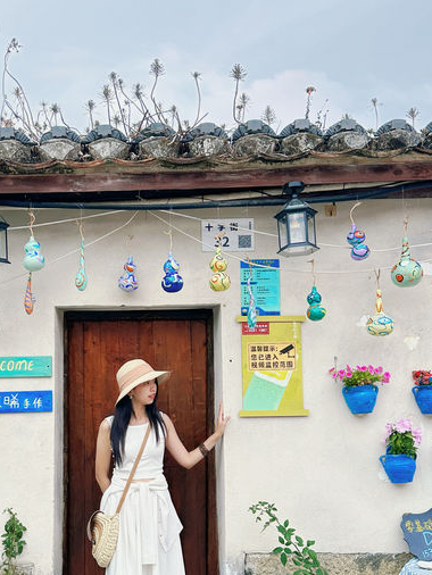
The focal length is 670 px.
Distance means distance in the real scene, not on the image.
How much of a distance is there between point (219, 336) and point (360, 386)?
993mm

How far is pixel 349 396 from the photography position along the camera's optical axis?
445 centimetres

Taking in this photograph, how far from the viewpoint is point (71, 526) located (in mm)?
4606

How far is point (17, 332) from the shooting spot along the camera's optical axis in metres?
4.47

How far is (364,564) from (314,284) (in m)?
1.89

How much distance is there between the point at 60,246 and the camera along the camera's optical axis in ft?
15.2

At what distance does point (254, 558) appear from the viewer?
4276mm

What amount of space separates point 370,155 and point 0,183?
2.29m

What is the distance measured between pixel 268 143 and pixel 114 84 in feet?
9.16

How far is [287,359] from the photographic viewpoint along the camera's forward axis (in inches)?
180

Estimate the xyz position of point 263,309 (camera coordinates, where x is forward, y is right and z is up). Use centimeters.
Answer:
(463, 32, -16)

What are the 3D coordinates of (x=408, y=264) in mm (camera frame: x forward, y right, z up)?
(4208, 1163, 132)

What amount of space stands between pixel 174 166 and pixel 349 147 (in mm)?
1073

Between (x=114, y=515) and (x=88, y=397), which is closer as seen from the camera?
(x=114, y=515)

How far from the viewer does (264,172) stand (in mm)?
4294

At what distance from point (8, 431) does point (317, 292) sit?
7.43ft

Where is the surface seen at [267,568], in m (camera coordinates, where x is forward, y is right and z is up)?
(4.28, 0.34, -1.85)

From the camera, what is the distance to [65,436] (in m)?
4.64

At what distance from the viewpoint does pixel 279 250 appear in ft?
14.6
